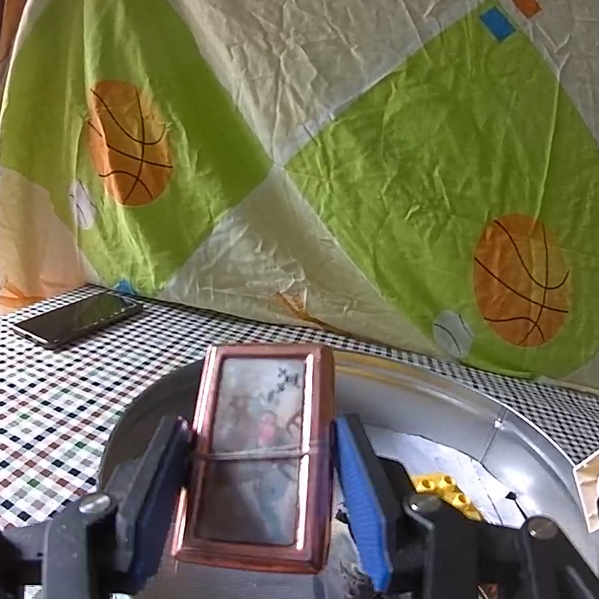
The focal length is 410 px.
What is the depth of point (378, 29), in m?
0.359
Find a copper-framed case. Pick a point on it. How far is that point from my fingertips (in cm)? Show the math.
Where the fingertips would meet: at (258, 428), depth ≈ 13.1 cm
Copper-framed case: at (229, 524), depth ≈ 10.2 cm
Forward = object depth - fingertip depth = 10.2 - 13.1 = -2.9 cm
Right of the fingertips ≈ -0.8 cm
Down from the fingertips ≈ 2.1 cm
Distance = √(forward² + right² + down²) = √((-2.9)² + (-0.8)² + 2.1²) = 3.7 cm
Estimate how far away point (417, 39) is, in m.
0.353
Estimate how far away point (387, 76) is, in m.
0.377
